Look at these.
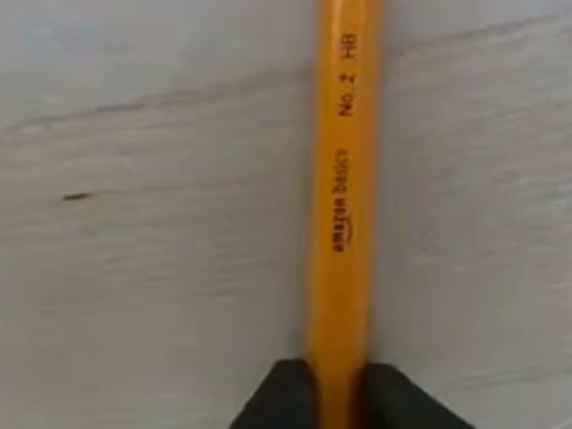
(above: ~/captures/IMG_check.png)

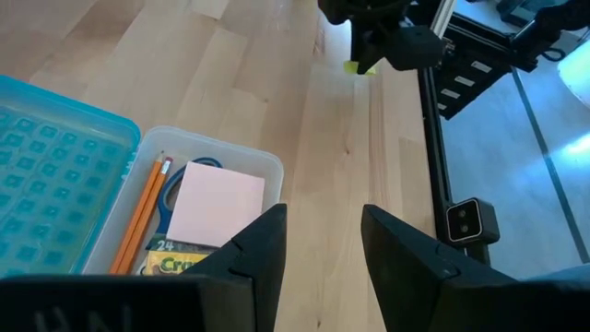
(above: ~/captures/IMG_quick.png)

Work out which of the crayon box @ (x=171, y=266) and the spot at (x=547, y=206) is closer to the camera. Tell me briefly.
Closer: the crayon box @ (x=171, y=266)

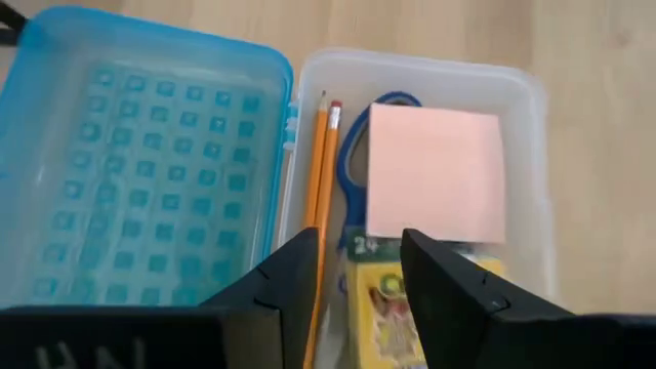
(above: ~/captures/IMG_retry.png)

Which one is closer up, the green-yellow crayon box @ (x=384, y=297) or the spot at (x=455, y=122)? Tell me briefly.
That would be the green-yellow crayon box @ (x=384, y=297).

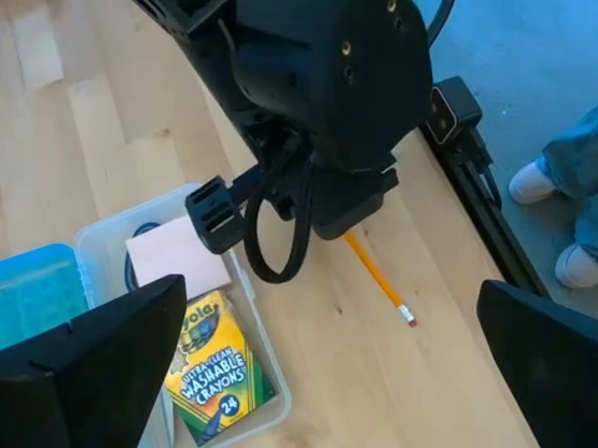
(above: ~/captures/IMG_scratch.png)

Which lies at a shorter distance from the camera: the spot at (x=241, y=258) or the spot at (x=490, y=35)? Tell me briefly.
The spot at (x=241, y=258) is in front.

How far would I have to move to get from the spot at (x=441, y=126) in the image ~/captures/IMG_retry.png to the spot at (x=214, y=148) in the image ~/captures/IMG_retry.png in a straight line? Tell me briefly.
Straight line: 13.2 cm.

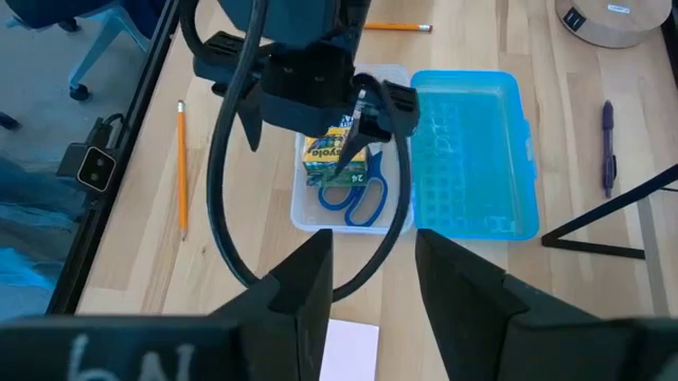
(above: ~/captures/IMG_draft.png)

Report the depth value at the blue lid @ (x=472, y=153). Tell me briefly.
The depth is 43.0 cm.

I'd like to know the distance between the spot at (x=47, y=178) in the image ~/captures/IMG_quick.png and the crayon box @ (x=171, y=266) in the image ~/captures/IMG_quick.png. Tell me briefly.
Estimated: 13.8 cm.

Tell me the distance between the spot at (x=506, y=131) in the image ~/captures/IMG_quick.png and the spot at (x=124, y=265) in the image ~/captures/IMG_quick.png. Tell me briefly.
They're about 246.9 cm apart.

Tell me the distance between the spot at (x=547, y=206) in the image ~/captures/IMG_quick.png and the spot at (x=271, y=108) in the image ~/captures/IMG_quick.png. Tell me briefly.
~216.2 cm

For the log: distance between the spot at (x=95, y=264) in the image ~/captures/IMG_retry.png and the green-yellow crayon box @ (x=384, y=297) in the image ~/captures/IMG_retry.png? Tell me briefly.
About 15.2 cm, straight-line.

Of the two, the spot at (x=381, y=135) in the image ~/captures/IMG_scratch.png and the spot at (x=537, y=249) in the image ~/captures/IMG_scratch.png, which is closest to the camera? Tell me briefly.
That would be the spot at (x=381, y=135) in the image ~/captures/IMG_scratch.png.

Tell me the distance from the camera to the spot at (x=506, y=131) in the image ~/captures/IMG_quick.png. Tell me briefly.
Close to 208.1 cm.

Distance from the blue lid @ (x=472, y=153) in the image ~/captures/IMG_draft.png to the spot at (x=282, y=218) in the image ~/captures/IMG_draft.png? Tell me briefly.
Somewhere around 24.7 cm.

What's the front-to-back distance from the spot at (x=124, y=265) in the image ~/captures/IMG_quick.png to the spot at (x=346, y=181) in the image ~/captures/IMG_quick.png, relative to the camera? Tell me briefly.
Roughly 11.6 cm.

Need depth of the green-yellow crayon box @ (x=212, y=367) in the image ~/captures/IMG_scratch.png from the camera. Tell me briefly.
Roughly 31.5 cm.

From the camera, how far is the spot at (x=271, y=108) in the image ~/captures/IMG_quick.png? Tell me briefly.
Approximately 37.4 cm.

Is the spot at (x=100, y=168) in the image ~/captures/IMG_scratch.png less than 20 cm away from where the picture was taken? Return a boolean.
false

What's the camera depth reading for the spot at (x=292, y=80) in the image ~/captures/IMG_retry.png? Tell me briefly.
It's 19.0 cm away.

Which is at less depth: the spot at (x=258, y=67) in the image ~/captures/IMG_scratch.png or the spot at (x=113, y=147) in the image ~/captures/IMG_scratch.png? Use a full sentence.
The spot at (x=258, y=67) in the image ~/captures/IMG_scratch.png is nearer the lens.

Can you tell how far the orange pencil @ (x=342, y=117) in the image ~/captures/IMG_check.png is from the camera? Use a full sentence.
The orange pencil @ (x=342, y=117) in the image ~/captures/IMG_check.png sits about 9.6 cm away.

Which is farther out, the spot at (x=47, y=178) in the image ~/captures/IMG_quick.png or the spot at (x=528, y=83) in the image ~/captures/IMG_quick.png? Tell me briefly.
The spot at (x=528, y=83) in the image ~/captures/IMG_quick.png.

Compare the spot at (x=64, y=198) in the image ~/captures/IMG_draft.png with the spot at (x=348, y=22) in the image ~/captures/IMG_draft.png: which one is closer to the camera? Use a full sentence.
The spot at (x=348, y=22) in the image ~/captures/IMG_draft.png is the nearer one.

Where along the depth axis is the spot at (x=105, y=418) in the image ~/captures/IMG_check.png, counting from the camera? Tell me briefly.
10.8 cm, roughly.

